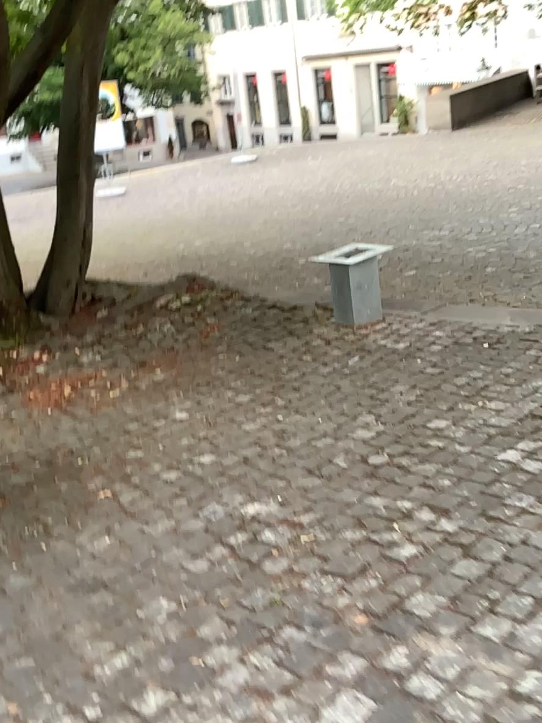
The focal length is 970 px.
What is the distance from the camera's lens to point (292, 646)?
253 cm

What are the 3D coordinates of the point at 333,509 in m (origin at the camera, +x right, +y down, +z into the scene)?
(0.21, 0.50, 3.28)

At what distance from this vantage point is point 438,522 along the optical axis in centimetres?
308

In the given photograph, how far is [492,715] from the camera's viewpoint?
2.17 m

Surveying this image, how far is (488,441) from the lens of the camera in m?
3.67

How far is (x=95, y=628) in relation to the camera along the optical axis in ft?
9.01

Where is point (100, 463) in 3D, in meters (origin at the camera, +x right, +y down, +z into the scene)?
(-0.69, 0.41, 3.94)

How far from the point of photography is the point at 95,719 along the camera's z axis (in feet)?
7.69

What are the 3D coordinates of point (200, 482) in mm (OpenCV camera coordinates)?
(-263, 451, 3650)

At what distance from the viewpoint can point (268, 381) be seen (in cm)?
469

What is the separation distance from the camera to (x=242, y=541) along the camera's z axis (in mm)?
3144

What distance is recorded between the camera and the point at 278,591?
2.81 metres
